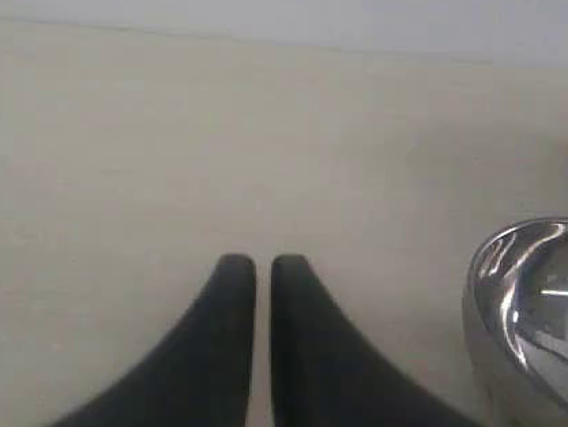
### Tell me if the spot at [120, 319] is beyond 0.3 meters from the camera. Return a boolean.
true

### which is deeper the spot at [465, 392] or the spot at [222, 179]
the spot at [222, 179]

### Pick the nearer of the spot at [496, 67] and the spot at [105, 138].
the spot at [105, 138]

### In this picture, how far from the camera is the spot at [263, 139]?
0.52 meters

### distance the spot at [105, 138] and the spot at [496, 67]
0.38 meters

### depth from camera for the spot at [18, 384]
0.34 meters

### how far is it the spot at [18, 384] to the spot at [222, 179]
0.20 meters

